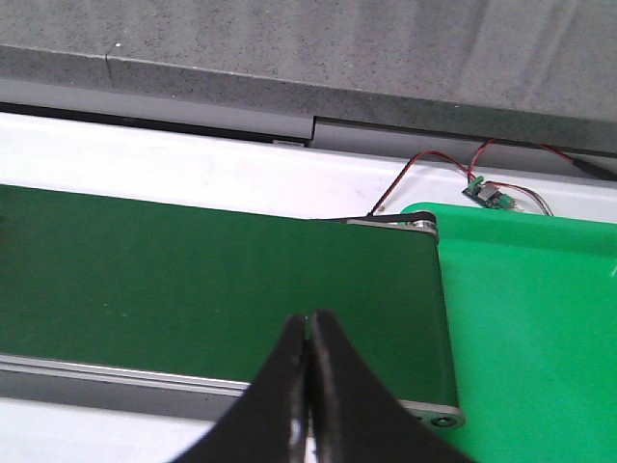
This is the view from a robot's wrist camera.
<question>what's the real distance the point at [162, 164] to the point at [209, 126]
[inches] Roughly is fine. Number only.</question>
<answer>3</answer>
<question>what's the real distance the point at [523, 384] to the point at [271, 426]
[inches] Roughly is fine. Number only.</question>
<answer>14</answer>
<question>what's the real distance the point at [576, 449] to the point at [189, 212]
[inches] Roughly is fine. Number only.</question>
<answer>14</answer>
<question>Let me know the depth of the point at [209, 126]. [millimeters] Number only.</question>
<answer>574</answer>
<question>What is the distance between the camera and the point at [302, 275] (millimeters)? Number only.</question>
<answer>362</answer>
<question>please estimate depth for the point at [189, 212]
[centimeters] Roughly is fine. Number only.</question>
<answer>40</answer>
